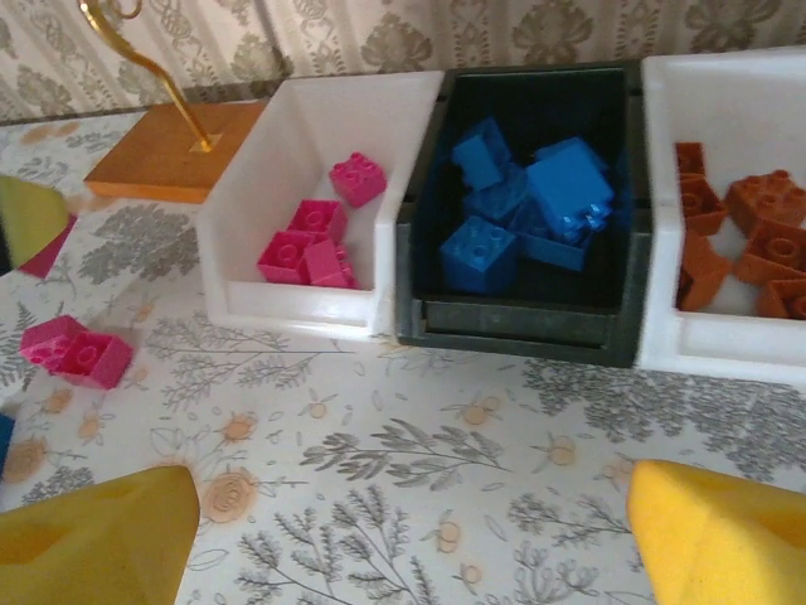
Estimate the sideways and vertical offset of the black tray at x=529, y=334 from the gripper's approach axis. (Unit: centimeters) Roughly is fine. To center the black tray at x=529, y=334 on the tool axis, the gripper moves 6 centimetres right and 5 centimetres down.
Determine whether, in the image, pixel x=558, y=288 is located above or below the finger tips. In the image, pixel x=558, y=288 is above the finger tips.
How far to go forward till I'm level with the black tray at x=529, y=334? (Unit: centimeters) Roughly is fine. The approach-axis offset between the TCP and the black tray at x=529, y=334 is 15 centimetres.
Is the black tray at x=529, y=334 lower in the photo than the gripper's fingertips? No.
